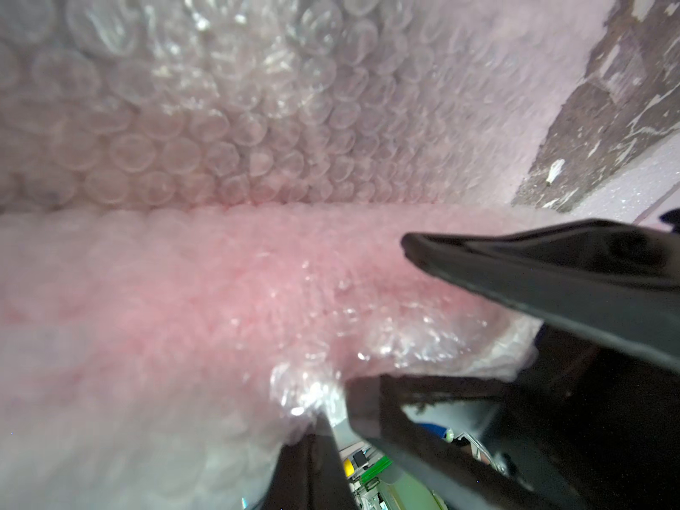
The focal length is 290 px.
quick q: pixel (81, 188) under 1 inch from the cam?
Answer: Nope
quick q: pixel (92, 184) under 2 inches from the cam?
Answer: Nope
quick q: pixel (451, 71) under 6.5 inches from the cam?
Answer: Yep
